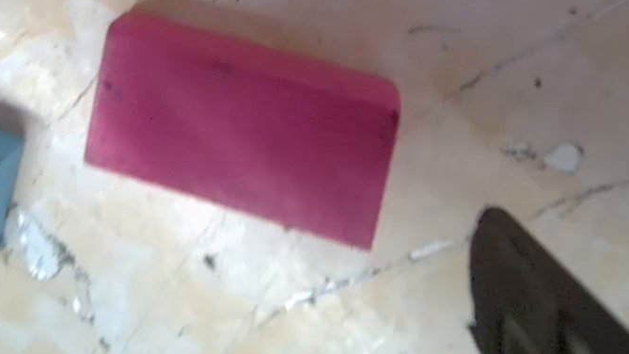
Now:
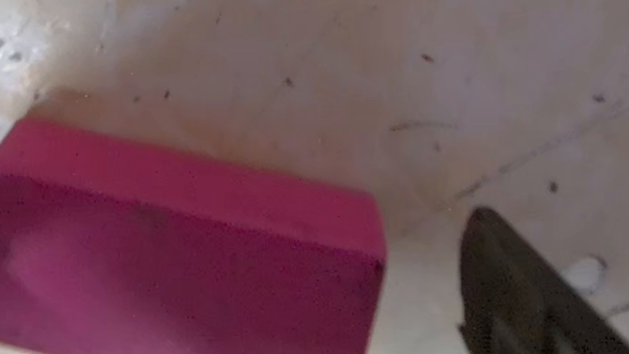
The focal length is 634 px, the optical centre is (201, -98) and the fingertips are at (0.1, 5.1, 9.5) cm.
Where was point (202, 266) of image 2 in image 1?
[261, 113]
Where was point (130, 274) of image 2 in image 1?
[210, 115]
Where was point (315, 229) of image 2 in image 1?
[348, 89]
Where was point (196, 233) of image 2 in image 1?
[258, 86]
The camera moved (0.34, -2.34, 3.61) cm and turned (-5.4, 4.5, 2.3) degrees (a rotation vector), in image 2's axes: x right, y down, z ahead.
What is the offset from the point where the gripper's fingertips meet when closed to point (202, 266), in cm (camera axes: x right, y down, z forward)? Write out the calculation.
In image 1: (261, 113)
Lens distortion: small
Corrected for the turn = (261, 113) rotated by (5.4, -4.5, -2.3) degrees = (217, 46)
Parallax in y = 46 - 266 = -220 px
Pixels from centre = 46 - (-98) = 144 px
Depth = (focal length * move down - pixels from centre * move ahead) / parallax = (634 * (-2.34) - 144 * 3.61) / (-220) = (-1483.56 - 519.84) / (-220) = -2003.4 / (-220) = 9.1 cm
Right of the camera ≈ 0.0 cm
Down from the camera ≈ 4.9 cm
Offset = (right, down, depth) - fingertips = (0.0, 4.9, 9.1) - (0.1, 5.1, 9.5) = (-0.1, -0.2, -0.4) cm
Is that point where the fingertips would close? yes
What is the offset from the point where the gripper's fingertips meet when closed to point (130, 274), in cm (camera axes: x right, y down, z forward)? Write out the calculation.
In image 1: (210, 115)
Lens distortion: small
Corrected for the turn = (210, 115) rotated by (5.4, -4.5, -2.3) degrees = (168, 51)
Parallax in y = 51 - 274 = -223 px
Pixels from centre = 51 - (-98) = 149 px
Depth = (focal length * move down - pixels from centre * move ahead) / parallax = (634 * (-2.34) - 149 * 3.61) / (-223) = (-1483.56 - 537.89) / (-223) = -2021.45 / (-223) = 9.1 cm
Right of the camera ≈ -1.0 cm
Down from the camera ≈ 5.0 cm
Offset = (right, down, depth) - fingertips = (-1.0, 5.0, 9.1) - (0.1, 5.1, 9.5) = (-1.1, -0.1, -0.4) cm
Is that point where the fingertips would close? yes
